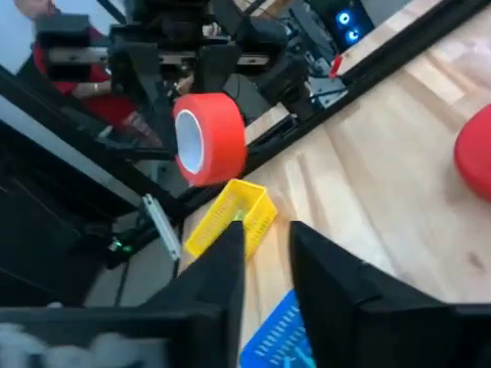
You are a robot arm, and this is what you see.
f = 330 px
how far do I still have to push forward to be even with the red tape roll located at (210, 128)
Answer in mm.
Roughly 93 millimeters

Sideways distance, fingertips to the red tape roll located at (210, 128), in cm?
Left by 2.9 centimeters

